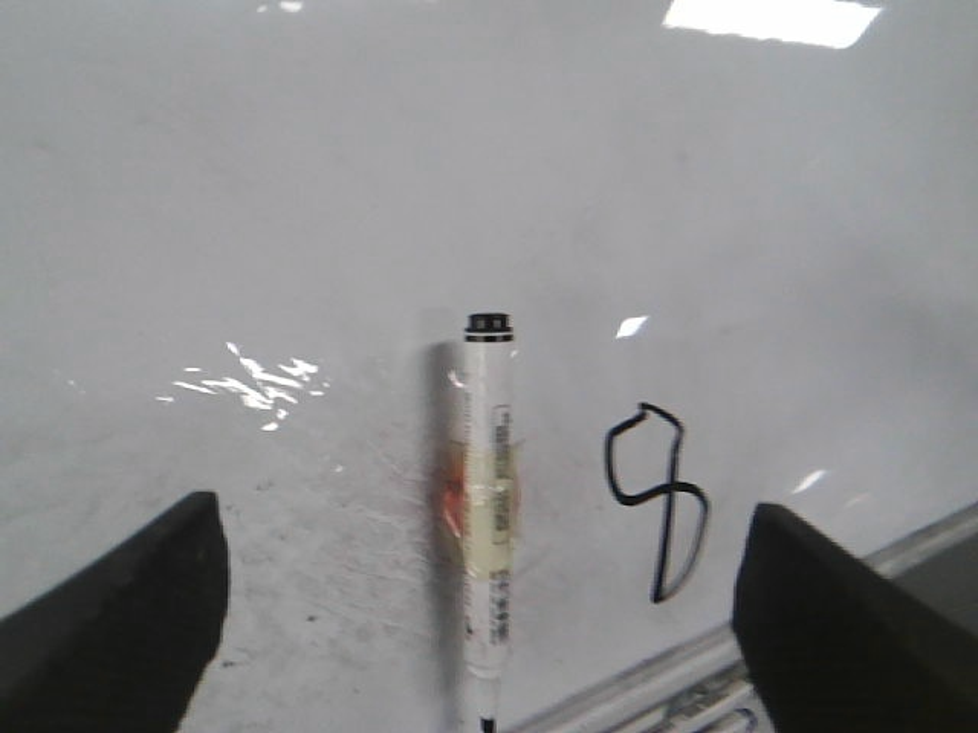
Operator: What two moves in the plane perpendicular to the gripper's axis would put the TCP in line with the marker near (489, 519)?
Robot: You'd move 2 mm to the right and 69 mm down.
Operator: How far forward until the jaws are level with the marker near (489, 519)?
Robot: About 110 mm, forward only.
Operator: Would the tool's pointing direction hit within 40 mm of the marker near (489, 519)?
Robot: No.
